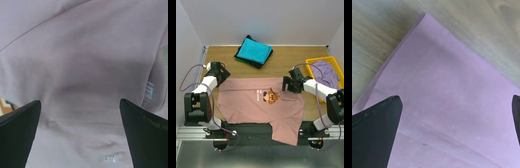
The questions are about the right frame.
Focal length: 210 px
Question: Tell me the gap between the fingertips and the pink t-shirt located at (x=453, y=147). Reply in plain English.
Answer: Something like 106 mm.

